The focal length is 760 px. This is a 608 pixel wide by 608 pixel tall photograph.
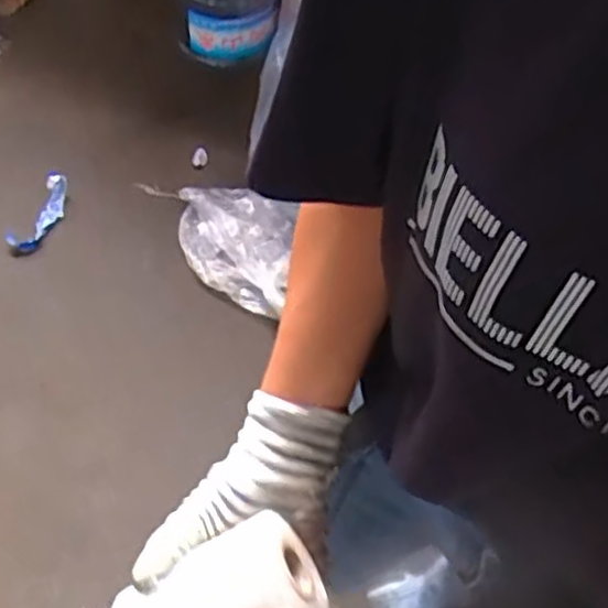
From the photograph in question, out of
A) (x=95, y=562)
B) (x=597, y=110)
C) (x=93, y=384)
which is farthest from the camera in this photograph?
(x=93, y=384)

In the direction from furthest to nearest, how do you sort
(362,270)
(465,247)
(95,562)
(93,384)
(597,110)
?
1. (93,384)
2. (95,562)
3. (362,270)
4. (597,110)
5. (465,247)

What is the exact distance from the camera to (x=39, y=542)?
48.44 inches

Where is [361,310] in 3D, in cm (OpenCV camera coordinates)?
(3.2, 0.4, 43.8)

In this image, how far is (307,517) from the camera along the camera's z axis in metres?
0.441

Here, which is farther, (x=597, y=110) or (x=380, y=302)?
(x=380, y=302)

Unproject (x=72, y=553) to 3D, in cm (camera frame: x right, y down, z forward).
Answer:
(-37.7, 40.7, 120.4)

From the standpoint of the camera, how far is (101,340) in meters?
1.657

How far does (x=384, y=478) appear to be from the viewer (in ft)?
1.892

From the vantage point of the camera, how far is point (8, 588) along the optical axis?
116.2 centimetres

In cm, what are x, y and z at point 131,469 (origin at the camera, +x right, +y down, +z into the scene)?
(-31.0, 29.8, 134.0)

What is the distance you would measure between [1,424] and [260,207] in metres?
0.682

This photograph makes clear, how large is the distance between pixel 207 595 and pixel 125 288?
1.440m

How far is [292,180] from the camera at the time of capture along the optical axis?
0.385 m

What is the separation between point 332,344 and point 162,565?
155mm

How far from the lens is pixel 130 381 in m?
1.569

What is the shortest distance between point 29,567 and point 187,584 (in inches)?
35.78

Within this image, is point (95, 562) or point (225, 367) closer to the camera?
point (95, 562)

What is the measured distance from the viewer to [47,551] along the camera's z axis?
122.1 centimetres

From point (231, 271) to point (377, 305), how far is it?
1.144 meters

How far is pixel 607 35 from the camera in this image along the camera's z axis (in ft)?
0.977

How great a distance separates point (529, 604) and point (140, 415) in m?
1.122

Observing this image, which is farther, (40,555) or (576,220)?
(40,555)
